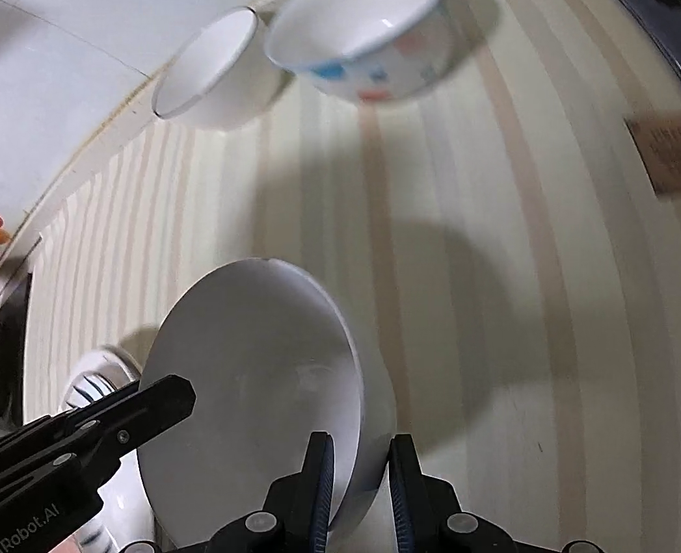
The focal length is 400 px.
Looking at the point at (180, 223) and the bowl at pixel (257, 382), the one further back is the point at (180, 223).
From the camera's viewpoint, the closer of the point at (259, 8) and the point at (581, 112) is the point at (581, 112).
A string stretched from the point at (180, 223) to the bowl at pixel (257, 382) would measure 190 mm.
